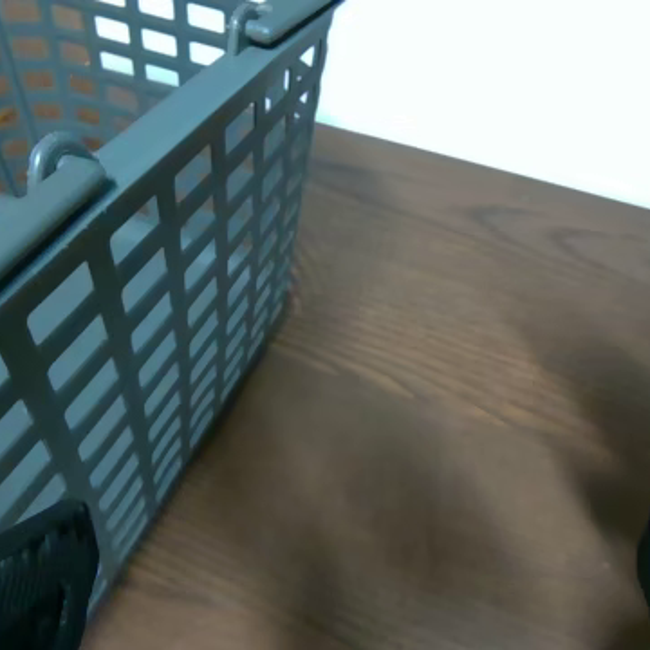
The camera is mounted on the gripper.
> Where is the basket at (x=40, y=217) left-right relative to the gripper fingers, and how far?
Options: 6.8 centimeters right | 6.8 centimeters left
6.8 centimeters left
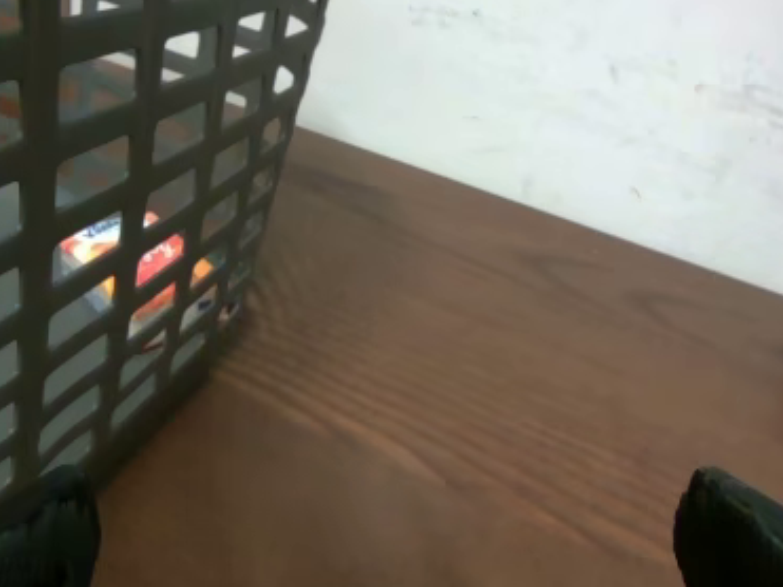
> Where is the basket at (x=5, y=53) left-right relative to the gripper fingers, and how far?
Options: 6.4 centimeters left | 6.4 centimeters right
6.4 centimeters left
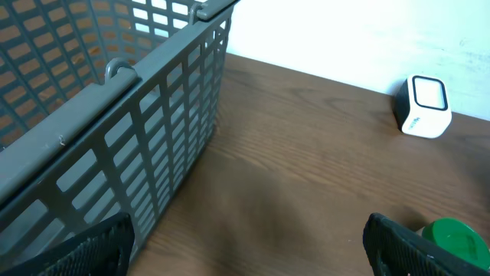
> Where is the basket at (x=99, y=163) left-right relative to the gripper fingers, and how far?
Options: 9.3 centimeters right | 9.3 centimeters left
9.3 centimeters left
